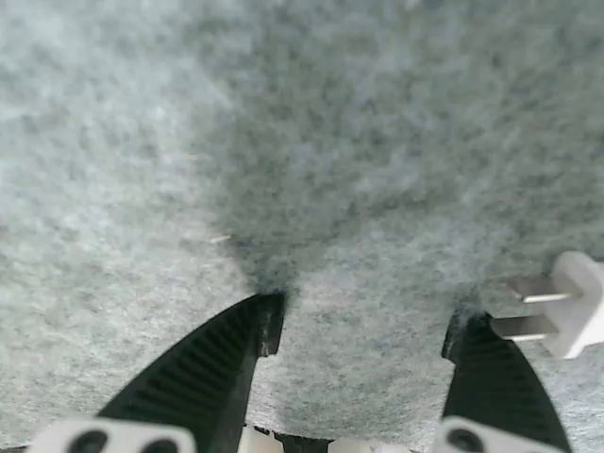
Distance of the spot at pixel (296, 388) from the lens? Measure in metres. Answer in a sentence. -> The z-distance from the camera to the spot at pixel (296, 388) is 0.159 m.
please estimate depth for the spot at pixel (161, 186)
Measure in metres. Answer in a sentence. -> The camera's distance to the spot at pixel (161, 186) comes out to 0.085 m.
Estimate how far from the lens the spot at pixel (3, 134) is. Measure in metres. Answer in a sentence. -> Seen from the camera, the spot at pixel (3, 134) lies at a depth of 0.076 m.
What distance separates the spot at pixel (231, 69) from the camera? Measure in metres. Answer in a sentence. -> From the viewpoint of this photo, the spot at pixel (231, 69) is 0.066 m away.
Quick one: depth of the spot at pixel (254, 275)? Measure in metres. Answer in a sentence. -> The scene depth at the spot at pixel (254, 275) is 0.106 m.
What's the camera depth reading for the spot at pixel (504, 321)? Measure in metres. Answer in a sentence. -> Measured from the camera, the spot at pixel (504, 321) is 0.113 m away.
